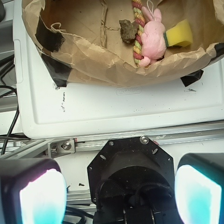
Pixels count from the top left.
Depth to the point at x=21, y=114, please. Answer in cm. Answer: 29.8 cm
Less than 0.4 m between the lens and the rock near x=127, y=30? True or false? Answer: true
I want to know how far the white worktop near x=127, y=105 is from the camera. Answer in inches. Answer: 11.3 in
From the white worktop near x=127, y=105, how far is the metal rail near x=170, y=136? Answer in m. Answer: 0.097 m
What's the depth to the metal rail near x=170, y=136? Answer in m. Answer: 0.280 m
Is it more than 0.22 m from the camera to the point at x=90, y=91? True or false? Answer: true
